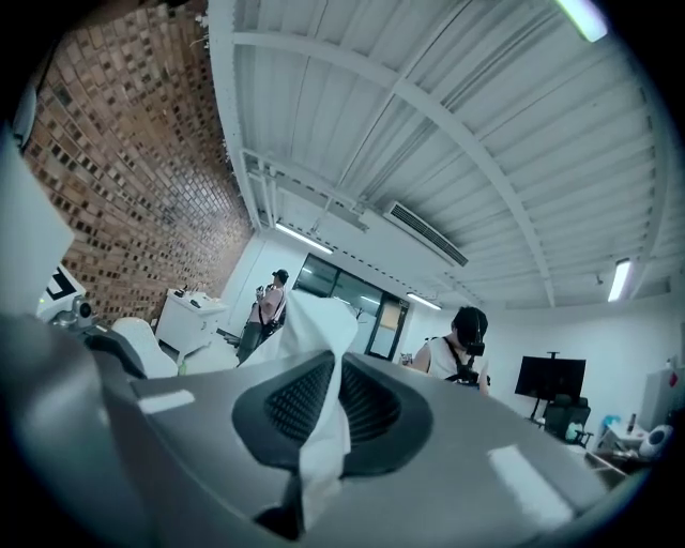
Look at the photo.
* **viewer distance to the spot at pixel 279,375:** 7.0cm.
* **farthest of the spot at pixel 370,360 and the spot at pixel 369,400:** The spot at pixel 370,360.
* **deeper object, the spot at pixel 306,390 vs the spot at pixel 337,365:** The spot at pixel 337,365.
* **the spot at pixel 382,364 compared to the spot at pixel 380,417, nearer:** The spot at pixel 380,417.
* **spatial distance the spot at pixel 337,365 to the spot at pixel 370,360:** 2.4cm.
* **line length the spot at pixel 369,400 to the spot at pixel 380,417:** 1.2cm.
